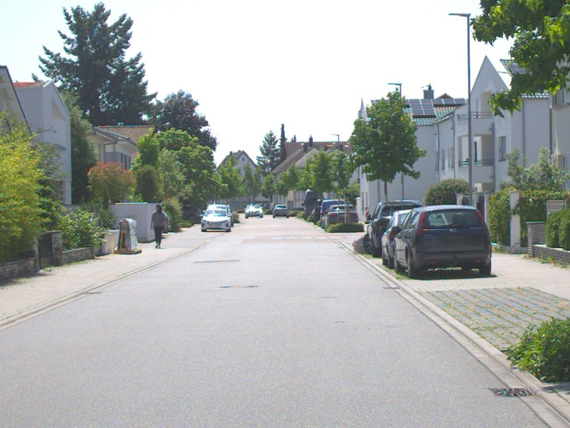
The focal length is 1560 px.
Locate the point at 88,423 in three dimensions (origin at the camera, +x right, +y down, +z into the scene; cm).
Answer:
(-135, 144, 1076)

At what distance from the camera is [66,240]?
41.8 meters

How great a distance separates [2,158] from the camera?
33112 millimetres

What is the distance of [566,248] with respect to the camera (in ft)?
124

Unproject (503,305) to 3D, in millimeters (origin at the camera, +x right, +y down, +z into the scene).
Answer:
(3122, 1296, 22187)

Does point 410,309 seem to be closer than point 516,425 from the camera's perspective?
No

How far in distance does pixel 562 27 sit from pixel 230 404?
4.24m

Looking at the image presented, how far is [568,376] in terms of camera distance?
13285mm

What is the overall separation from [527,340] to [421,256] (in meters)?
16.3

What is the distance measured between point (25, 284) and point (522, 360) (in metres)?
17.2

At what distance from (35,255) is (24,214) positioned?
5.99ft

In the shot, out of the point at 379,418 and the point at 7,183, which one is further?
the point at 7,183

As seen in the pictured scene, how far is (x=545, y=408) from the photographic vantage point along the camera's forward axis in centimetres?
1140

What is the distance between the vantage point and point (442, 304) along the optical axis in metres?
23.1

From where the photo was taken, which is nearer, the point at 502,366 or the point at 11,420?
the point at 11,420

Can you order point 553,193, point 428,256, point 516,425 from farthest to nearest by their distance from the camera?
point 553,193 > point 428,256 > point 516,425

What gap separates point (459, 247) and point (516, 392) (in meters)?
19.4

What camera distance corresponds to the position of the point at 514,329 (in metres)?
17.8

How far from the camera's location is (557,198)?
45285mm

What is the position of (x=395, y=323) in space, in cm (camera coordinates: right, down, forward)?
(138, 136, 1938)

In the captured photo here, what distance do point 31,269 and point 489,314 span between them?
1746cm

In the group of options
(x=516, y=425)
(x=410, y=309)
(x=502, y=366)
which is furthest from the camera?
(x=410, y=309)

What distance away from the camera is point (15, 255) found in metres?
35.0
